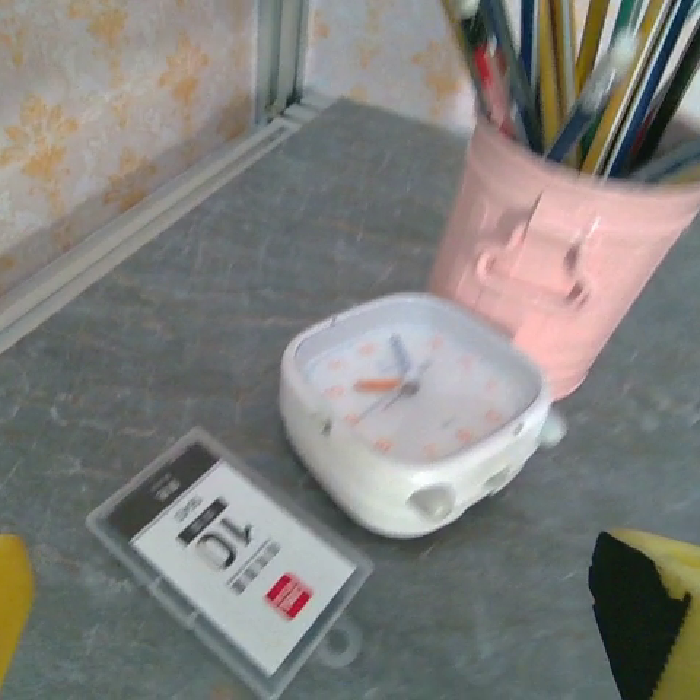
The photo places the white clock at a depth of 22 cm.
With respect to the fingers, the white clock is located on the right.
